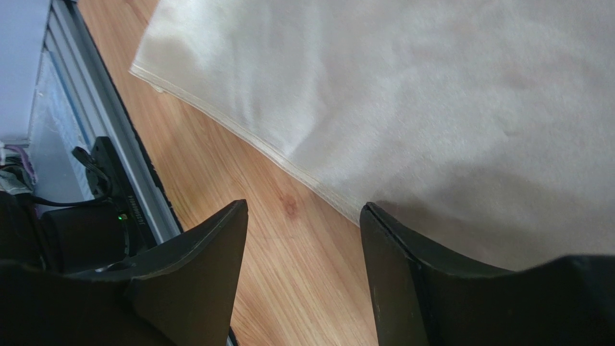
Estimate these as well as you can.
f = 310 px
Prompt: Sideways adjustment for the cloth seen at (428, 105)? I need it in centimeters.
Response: right by 5.4

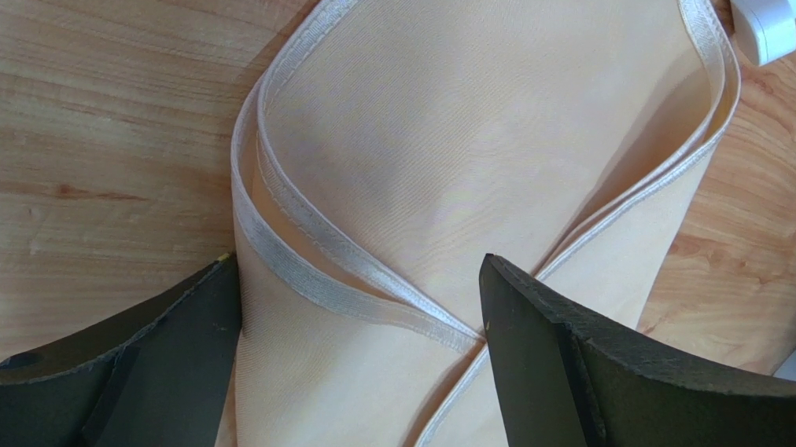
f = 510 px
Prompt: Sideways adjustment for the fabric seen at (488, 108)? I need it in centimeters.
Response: right by 4.4

